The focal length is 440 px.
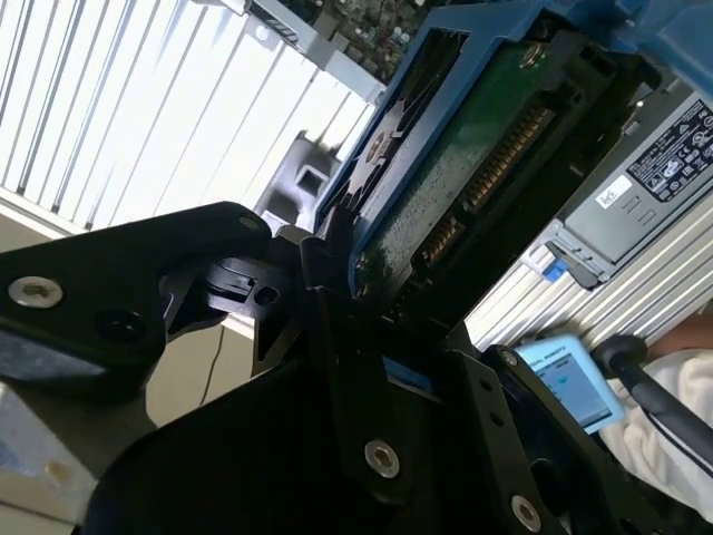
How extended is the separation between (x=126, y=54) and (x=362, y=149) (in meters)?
0.393

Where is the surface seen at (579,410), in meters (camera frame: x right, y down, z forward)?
(0.338, 0.218, 0.656)

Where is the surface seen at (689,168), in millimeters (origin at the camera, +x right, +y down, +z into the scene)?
(258, -74, 336)

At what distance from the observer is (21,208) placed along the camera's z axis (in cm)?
53.7

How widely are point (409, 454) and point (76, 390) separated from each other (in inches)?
2.03

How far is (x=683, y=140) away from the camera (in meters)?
0.326

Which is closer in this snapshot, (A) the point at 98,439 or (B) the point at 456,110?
(A) the point at 98,439

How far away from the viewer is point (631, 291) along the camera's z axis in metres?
0.589

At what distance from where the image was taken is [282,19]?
29.8 centimetres

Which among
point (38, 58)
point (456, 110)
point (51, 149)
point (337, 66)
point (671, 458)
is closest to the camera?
point (456, 110)

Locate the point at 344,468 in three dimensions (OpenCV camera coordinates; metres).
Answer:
(-0.001, 0.029, 0.062)

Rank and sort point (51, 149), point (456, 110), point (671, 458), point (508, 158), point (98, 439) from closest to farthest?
point (98, 439) → point (508, 158) → point (456, 110) → point (51, 149) → point (671, 458)

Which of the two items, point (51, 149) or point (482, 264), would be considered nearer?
point (482, 264)

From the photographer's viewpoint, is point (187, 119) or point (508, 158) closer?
point (508, 158)

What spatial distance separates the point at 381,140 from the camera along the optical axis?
0.535 ft

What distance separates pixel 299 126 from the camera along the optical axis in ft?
1.580

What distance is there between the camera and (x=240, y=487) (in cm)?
6.1

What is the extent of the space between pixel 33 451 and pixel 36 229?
1.981 feet

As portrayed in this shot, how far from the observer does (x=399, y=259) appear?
11.1 cm

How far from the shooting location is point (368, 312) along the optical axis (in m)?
0.100

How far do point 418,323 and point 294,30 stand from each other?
266 millimetres

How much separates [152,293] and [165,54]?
459 mm

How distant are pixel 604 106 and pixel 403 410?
7.3cm
